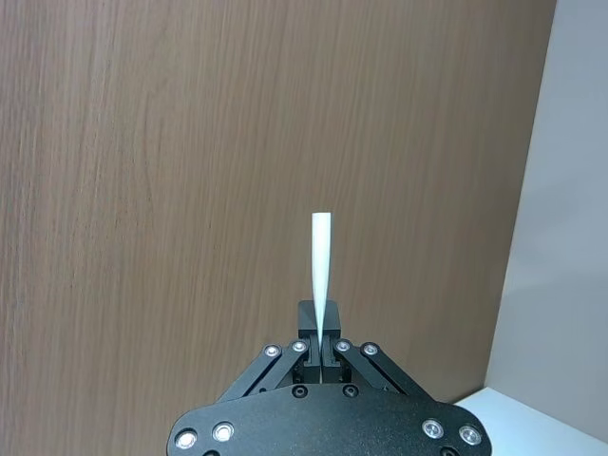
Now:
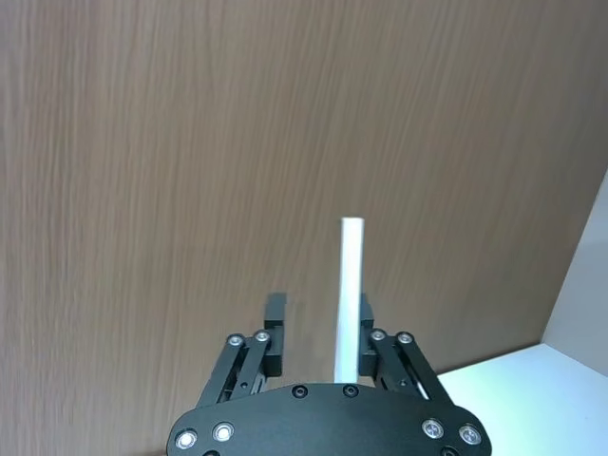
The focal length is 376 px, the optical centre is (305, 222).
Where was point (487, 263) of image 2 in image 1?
[425, 320]
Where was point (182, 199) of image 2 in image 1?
[134, 302]
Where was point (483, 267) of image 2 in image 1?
[421, 324]
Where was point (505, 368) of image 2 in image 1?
hidden
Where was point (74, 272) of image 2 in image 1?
[22, 387]
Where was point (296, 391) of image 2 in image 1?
on the gripper
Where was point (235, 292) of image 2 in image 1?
[187, 382]
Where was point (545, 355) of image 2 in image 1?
[492, 397]
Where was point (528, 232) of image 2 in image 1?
[458, 287]
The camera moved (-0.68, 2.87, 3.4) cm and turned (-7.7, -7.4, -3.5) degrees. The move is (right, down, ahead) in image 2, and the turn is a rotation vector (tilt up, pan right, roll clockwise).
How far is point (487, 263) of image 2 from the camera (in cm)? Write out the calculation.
Match in image 1: (425, 320)
Lens distortion: small
Corrected for the turn = (425, 320) rotated by (7.7, 7.4, 3.5) degrees = (472, 280)
Disparity in y = 280 − 263 = 17 px
Pixels from centre = 280 − 222 = 58 px
Depth = (focal length × move down − pixels from centre × move ahead) ÷ disparity = (376 × 2.87 − 58 × 3.4) ÷ 17 = (1079.12 − 197.2) ÷ 17 = 881.92 ÷ 17 = 51.9 cm
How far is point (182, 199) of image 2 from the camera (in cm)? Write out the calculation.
Match in image 1: (134, 302)
Lens distortion: small
Corrected for the turn = (134, 302) rotated by (7.7, 7.4, 3.5) degrees = (189, 239)
Disparity in y = 239 − 199 = 40 px
Pixels from centre = 239 − 222 = 17 px
Depth = (focal length × move down − pixels from centre × move ahead) ÷ disparity = (376 × 2.87 − 17 × 3.4) ÷ 40 = (1079.12 − 57.8) ÷ 40 = 1021.32 ÷ 40 = 25.5 cm
